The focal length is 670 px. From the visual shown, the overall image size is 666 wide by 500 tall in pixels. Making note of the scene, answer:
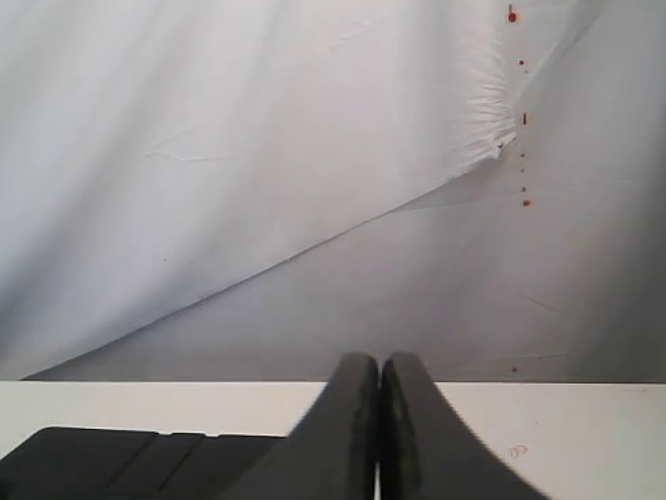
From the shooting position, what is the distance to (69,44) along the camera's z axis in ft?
3.012

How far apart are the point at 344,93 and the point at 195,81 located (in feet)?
0.654

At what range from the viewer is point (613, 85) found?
845mm

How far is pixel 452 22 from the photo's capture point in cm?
84.1

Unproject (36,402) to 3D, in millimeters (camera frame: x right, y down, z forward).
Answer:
(-317, 163, 750)

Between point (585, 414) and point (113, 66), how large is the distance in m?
0.723

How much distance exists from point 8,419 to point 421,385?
0.718 metres

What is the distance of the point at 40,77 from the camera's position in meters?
0.937

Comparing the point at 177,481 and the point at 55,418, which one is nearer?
the point at 177,481

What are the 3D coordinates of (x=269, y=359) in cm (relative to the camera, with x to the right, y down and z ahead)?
(-9.7, 16.8, 104.4)

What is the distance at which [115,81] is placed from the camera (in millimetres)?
924

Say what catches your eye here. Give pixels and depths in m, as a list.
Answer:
- case (99, 496): 0.453 m

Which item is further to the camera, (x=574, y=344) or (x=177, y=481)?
(x=574, y=344)

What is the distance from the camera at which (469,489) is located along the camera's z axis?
0.072 m

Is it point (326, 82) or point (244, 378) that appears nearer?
point (326, 82)

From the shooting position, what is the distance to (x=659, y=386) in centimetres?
67.7

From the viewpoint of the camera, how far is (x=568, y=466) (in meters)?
0.552

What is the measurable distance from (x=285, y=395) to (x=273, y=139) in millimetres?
366
